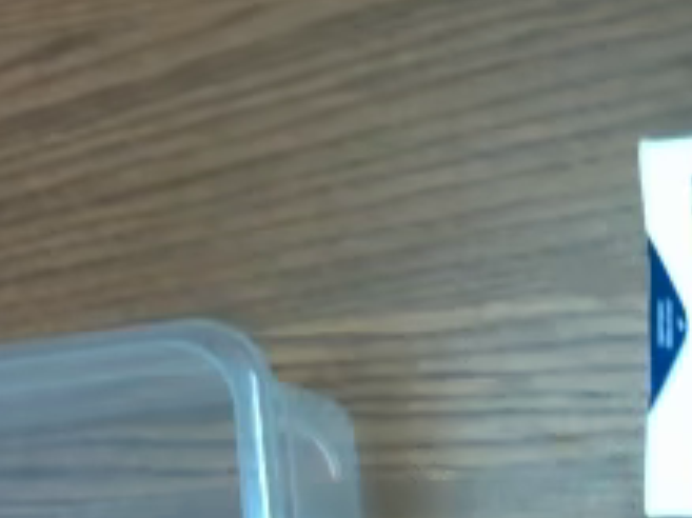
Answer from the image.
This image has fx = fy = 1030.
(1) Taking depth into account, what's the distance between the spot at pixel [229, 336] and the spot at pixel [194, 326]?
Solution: 0.9 cm.
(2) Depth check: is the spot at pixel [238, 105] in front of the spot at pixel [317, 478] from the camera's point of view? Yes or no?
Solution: No.
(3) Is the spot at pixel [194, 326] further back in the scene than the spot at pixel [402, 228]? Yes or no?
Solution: No.
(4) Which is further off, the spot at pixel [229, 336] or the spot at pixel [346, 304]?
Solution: The spot at pixel [346, 304].
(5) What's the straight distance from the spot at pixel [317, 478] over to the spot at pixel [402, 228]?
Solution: 8.8 cm.
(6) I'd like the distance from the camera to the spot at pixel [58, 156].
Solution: 40.0 cm.
